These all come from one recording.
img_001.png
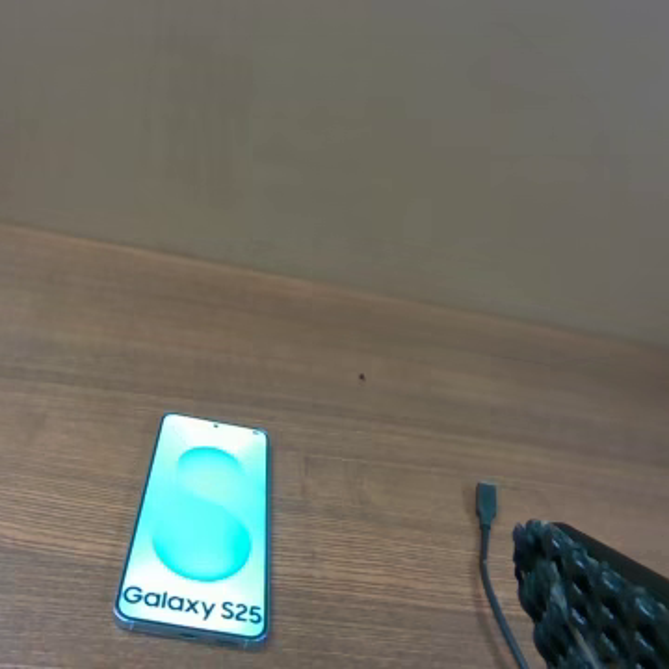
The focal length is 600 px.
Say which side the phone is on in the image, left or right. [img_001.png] left
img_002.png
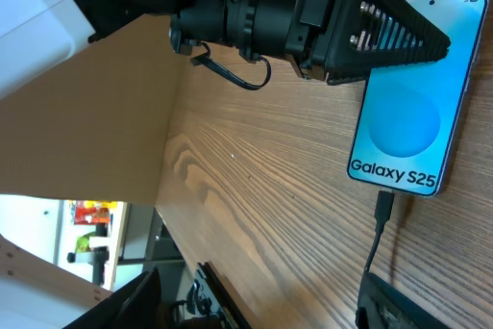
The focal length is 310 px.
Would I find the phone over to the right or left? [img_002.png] right
